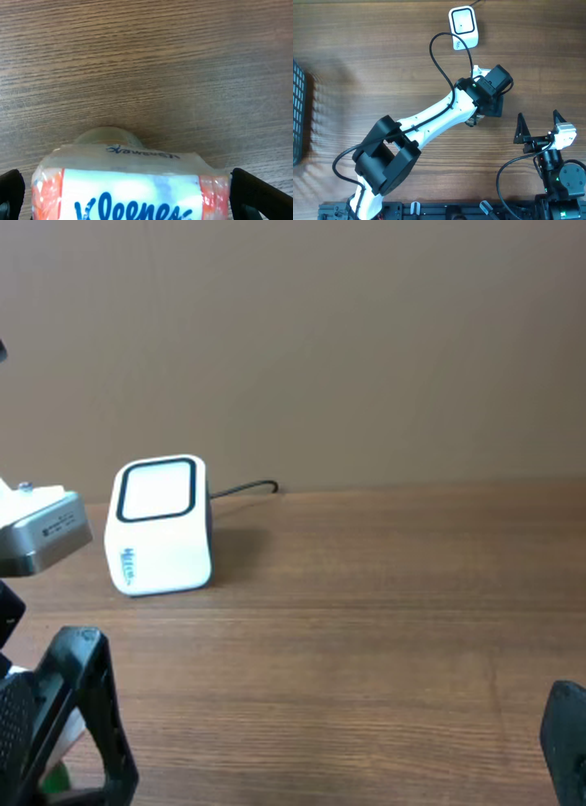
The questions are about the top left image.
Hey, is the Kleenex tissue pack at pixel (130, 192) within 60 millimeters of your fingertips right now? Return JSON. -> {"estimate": true}
